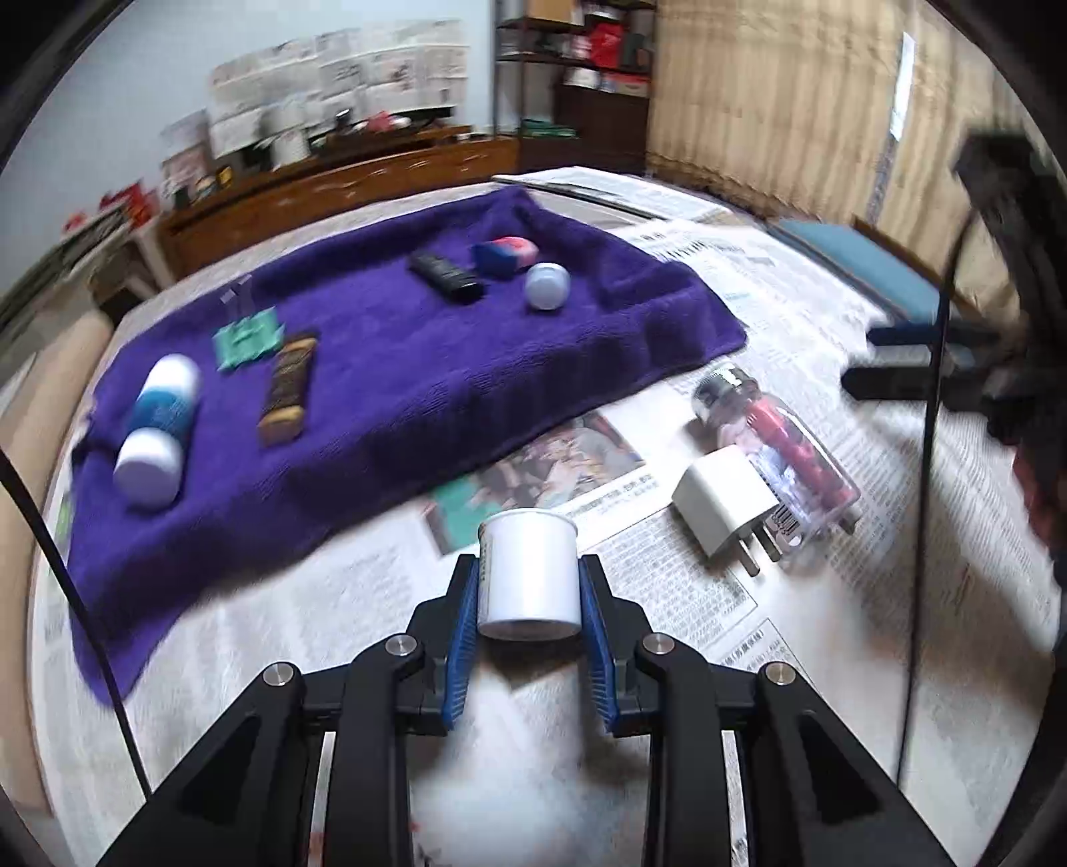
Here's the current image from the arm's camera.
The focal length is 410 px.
### Verify: width of the small white container seen at column 527, row 561 > 2 inches?
Nope.

### Now find how far the purple towel seen at column 424, row 389 is from the small white container seen at column 527, row 561. Measure in inches. Round it.
3 inches.

